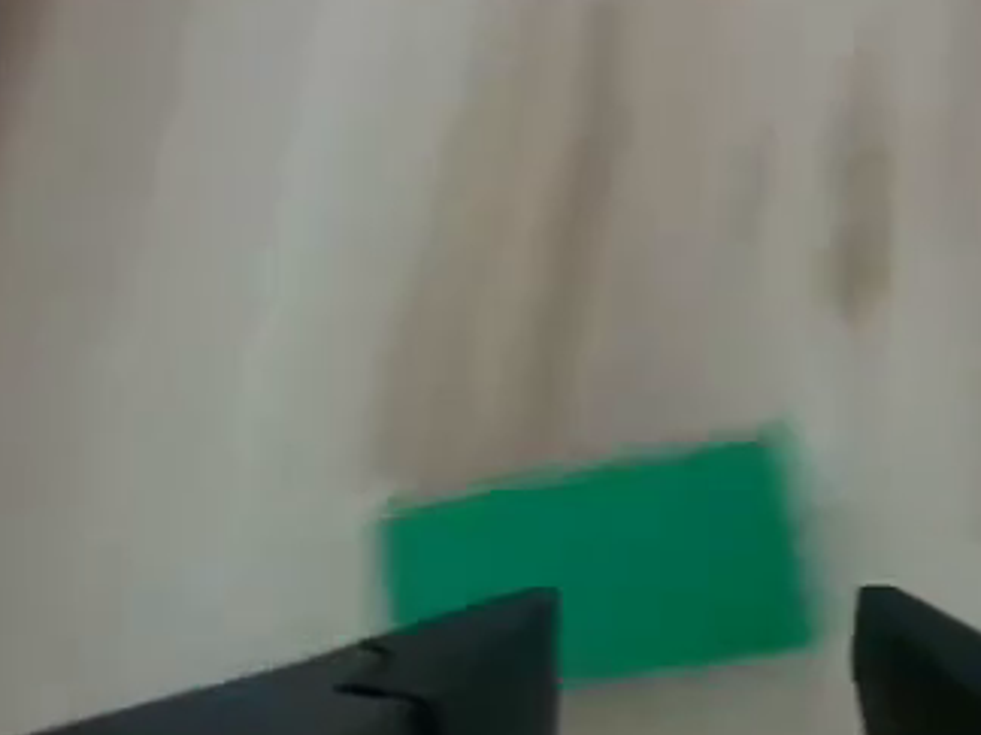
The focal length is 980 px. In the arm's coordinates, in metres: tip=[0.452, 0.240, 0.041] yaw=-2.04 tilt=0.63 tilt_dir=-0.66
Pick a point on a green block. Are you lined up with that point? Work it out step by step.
Green block: at (655, 533)
Going straight down, the gripper lands at: (670, 653)
Gap right in the picture ≈ -0.001 m
Gap up in the picture ≈ 0.016 m
Picture right, in the arm's axes = (cos(yaw), sin(yaw)) = (cos(-2.04), sin(-2.04)) = (-0.452, -0.892)
Picture up, in the arm's axes = (-sin(yaw), cos(yaw)) = (0.892, -0.452)
Move = gap right × picture right + gap up × picture up = -0.001 × (-0.452, -0.892) + 0.016 × (0.892, -0.452) = (0.015, -0.006) m
New position = tip + move = (0.452, 0.240) + (0.015, -0.006) = (0.467, 0.234) m
Length of the move = √(0.015² + (-0.006)²) = 0.016 m
Lined up (within 0.02 m)? 0.016 < 0.02, so yes
